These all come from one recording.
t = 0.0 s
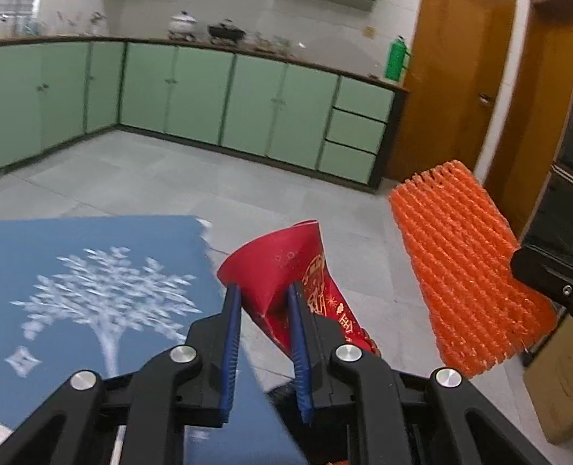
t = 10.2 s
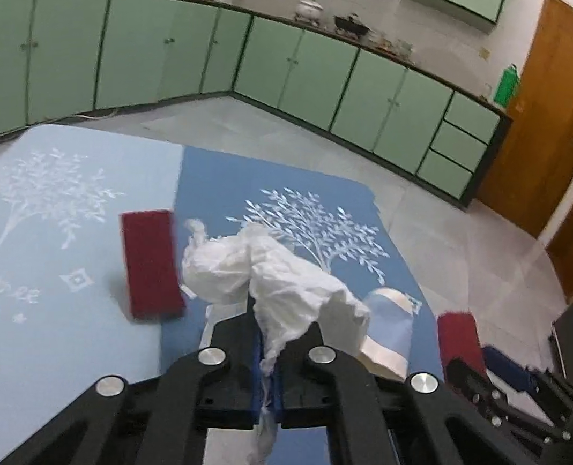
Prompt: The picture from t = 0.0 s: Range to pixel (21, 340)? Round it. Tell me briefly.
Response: The camera is 0.2 metres from pixel (21, 340).

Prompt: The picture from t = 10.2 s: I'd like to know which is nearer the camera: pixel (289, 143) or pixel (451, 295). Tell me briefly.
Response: It's pixel (451, 295).

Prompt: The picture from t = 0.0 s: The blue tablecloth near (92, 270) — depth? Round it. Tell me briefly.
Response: The blue tablecloth near (92, 270) sits about 0.3 metres away.

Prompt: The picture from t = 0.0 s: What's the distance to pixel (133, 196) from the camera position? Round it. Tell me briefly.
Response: Close to 1.5 metres.

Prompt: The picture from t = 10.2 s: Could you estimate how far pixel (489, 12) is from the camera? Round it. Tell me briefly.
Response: 1.5 metres from the camera.

